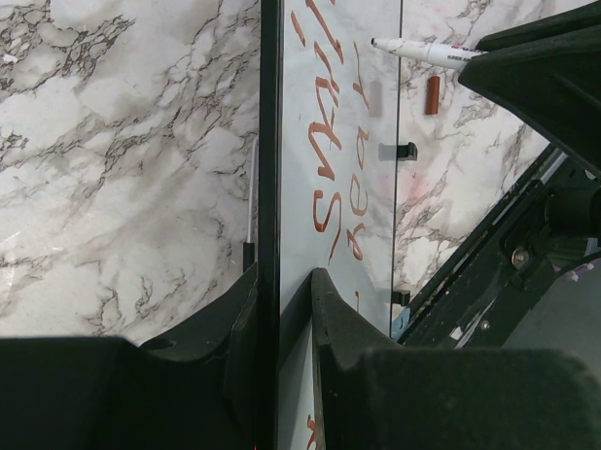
closer one? the point at (x=364, y=165) / the point at (x=564, y=315)
Reply in plain English.
Comparing the point at (x=364, y=165) with the point at (x=564, y=315), the nearer to the camera is the point at (x=364, y=165).

Need the farther of the point at (x=374, y=180) and the point at (x=429, y=107) from the camera. Reply in plain English.
Of the point at (x=374, y=180) and the point at (x=429, y=107), the camera is farther from the point at (x=429, y=107).

What's the depth to the point at (x=63, y=35)? In centimeters, please. Reply in plain English.
The point at (x=63, y=35) appears at a camera distance of 28.2 cm.

How far is the point at (x=200, y=156) from where the picture was taken? In centimeters, please. Reply in plain English.
The point at (x=200, y=156) appears at a camera distance of 32.6 cm.

Report the depth value at the point at (x=41, y=252). In centimeters, please. Reply in plain English.
In camera coordinates, the point at (x=41, y=252) has a depth of 28.6 cm.

How far apart, point to point, are the point at (x=564, y=315) and the point at (x=63, y=35)? In centimeters, please. Reply in plain English.
The vector from the point at (x=564, y=315) to the point at (x=63, y=35) has a length of 65.8 cm.

